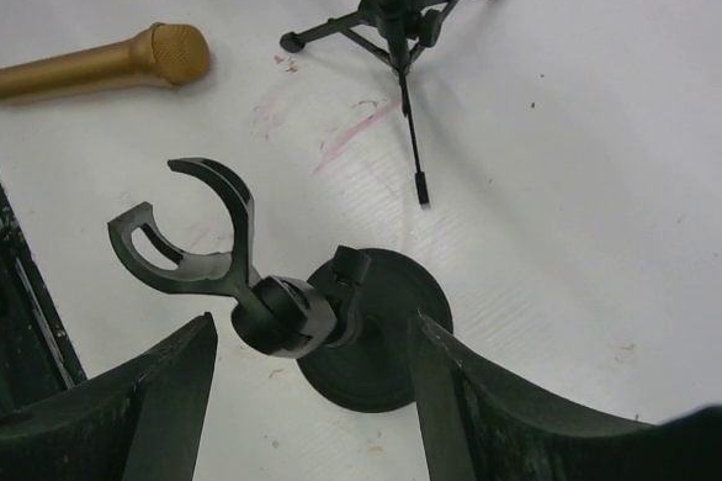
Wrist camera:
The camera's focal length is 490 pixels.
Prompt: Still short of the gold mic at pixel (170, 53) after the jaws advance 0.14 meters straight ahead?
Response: Yep

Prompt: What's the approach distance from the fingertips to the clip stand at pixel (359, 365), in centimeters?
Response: 8.3 centimeters

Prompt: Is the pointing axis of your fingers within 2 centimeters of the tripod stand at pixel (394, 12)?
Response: Nope

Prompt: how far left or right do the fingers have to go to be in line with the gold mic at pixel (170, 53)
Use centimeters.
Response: 11.8 centimeters to the left

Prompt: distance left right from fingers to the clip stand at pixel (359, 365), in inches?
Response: 1.0 inches to the right

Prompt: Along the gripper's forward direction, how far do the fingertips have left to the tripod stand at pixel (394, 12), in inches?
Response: 8.6 inches

